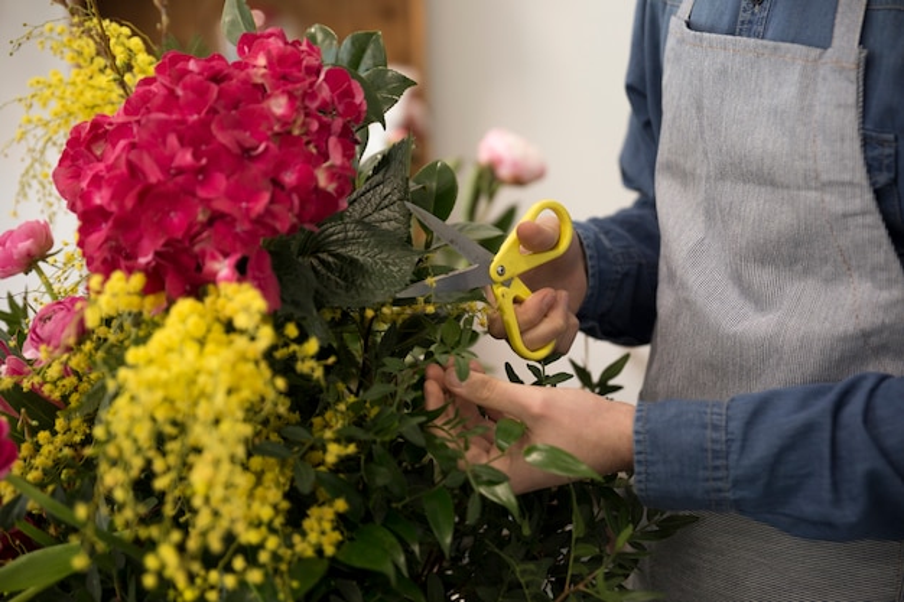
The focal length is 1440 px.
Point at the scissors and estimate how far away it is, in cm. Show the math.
Location: (494, 269)
Endpoints: (396, 293), (561, 254)
Apparent size = √((561 - 396)² + (293 - 254)²) = 170 px
Actual size ≈ 14.2 cm
Distance from the camera = focal length · actual size / apparent size = 1440 · 14.2 / 170 = 120.3 cm
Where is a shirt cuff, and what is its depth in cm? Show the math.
Location: (682, 455)
Endpoints: (670, 400), (693, 508)
Apparent size = √((693 - 670)² + (508 - 400)²) = 110 px
Actual size ≈ 8.6 cm
Distance from the camera = focal length · actual size / apparent size = 1440 · 8.6 / 110 = 112.6 cm
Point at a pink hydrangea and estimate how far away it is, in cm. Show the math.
Location: (213, 165)
Endpoints: (80, 237), (360, 87)
Apparent size = √((360 - 80)² + (237 - 87)²) = 318 px
Actual size ≈ 21.1 cm
Distance from the camera = focal length · actual size / apparent size = 1440 · 21.1 / 318 = 95.5 cm
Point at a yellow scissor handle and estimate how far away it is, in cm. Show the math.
Location: (517, 267)
Endpoints: (509, 342), (543, 201)
Apparent size = √((543 - 509)² + (342 - 201)²) = 145 px
Actual size ≈ 12.4 cm
Distance from the camera = focal length · actual size / apparent size = 1440 · 12.4 / 145 = 123.1 cm
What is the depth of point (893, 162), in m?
1.17
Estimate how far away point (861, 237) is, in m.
1.18
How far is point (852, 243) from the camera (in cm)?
118.6
